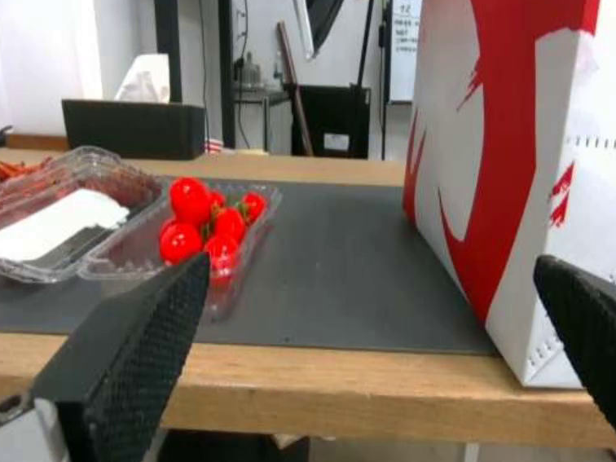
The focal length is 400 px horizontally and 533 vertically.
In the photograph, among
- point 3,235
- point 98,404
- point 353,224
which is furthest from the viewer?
point 353,224

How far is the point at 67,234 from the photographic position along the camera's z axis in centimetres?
32.8

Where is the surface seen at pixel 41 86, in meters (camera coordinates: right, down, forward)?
(-0.528, -0.215, 0.825)

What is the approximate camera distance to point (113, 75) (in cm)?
89.3

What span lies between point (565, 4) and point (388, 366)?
0.480 feet

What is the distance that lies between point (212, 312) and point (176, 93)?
823mm

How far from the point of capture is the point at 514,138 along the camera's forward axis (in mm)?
194

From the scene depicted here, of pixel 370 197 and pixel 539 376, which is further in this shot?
pixel 370 197

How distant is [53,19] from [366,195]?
2.217 ft

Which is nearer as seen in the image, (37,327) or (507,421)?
(507,421)

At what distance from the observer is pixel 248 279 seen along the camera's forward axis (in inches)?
11.37

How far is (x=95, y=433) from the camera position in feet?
0.237

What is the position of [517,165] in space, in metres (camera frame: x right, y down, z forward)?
(0.105, -0.025, 0.191)

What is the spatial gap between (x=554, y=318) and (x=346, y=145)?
273.7cm

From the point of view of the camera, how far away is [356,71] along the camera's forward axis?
267.4cm

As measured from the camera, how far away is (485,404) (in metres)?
0.176

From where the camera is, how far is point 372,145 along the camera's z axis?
108.42 inches

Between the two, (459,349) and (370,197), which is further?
(370,197)

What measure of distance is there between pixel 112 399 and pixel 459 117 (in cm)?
25.2

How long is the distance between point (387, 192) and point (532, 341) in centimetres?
38.6

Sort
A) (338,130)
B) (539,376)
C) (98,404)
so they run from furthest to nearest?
(338,130)
(539,376)
(98,404)

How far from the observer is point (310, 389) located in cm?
18.5

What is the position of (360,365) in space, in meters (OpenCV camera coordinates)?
(0.027, 0.052, 0.200)
